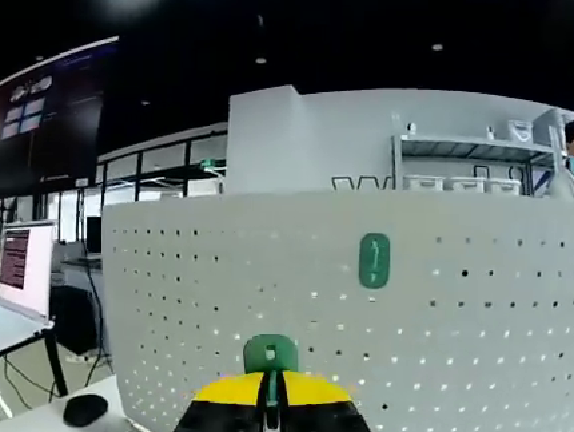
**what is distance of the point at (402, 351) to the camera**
21 centimeters.

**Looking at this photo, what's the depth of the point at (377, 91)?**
261 centimeters.

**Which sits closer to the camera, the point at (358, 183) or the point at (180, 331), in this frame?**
The point at (180, 331).

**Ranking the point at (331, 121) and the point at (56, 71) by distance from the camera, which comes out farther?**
The point at (331, 121).

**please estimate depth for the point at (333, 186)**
268 centimeters.

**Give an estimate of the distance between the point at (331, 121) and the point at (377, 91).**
59 centimeters.

